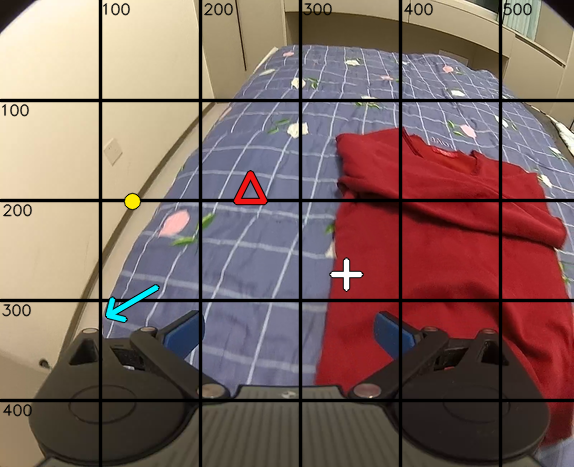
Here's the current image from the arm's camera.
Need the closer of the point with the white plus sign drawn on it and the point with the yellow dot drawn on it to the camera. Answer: the point with the white plus sign drawn on it
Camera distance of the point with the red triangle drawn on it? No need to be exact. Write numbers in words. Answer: thirty-nine centimetres
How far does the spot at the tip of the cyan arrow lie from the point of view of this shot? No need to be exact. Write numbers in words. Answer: thirty centimetres
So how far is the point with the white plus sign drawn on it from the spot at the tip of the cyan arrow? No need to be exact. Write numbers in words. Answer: thirty-two centimetres
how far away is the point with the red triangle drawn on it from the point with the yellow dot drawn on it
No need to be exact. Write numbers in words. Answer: one hundred three centimetres
